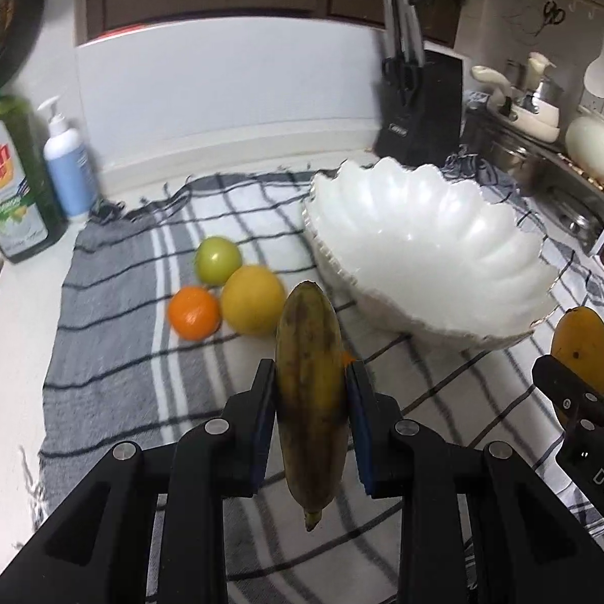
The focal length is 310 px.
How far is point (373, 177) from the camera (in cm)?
37.6
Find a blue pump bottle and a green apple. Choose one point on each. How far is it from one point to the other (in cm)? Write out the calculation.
Blue pump bottle: pixel (66, 168), depth ≈ 29.1 cm
Green apple: pixel (217, 260), depth ≈ 27.1 cm
Gap across the image ≈ 26.8 cm
Depth gap = 29.1 − 27.1 = 2.0 cm
Total distance = √(gap across the image² + depth gap²) = √(26.8² + 2.0²) = 26.9 cm
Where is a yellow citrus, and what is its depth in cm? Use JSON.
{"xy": [253, 299], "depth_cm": 23.4}
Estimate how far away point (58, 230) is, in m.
0.32
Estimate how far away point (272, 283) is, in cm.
24.5
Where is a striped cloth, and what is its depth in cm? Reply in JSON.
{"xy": [122, 351], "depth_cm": 23.6}
